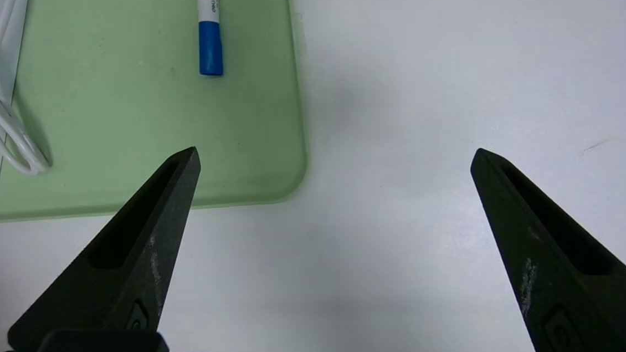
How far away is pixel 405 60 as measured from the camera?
266 mm

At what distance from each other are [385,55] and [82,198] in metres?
0.293

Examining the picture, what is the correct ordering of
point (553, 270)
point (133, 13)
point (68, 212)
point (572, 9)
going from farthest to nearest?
point (68, 212)
point (133, 13)
point (572, 9)
point (553, 270)

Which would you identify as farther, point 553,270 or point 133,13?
point 133,13

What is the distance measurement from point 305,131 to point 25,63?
0.885 feet

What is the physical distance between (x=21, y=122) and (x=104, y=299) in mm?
344

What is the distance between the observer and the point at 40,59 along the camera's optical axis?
31.8cm

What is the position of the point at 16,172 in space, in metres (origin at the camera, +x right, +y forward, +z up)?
(-0.285, 0.336, 0.004)

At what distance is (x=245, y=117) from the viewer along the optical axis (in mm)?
290

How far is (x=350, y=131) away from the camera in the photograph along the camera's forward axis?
278 millimetres

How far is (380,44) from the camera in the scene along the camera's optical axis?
0.269m

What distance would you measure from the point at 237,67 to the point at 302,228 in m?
0.139

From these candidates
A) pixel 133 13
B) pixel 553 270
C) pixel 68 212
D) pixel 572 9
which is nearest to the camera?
pixel 553 270

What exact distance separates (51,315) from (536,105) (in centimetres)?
28.8

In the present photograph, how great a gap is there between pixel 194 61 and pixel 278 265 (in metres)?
0.182

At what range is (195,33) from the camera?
29.1cm

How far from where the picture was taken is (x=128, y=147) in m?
0.311

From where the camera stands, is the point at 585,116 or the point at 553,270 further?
the point at 585,116

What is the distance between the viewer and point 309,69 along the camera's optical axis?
10.98 inches

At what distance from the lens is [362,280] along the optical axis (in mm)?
288

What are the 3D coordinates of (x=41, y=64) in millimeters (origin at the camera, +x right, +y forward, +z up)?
(-247, 319, 101)

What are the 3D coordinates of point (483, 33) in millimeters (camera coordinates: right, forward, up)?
(120, 256, 100)

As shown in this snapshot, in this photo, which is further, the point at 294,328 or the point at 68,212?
the point at 68,212
